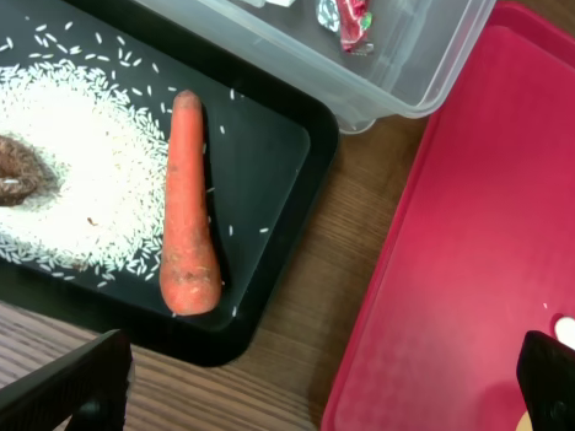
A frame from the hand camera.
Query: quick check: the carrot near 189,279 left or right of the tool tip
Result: left
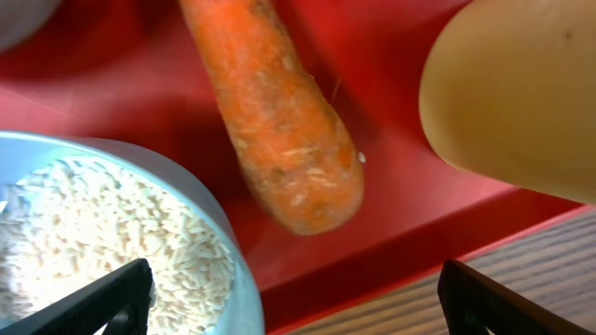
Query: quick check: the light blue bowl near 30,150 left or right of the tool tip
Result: left
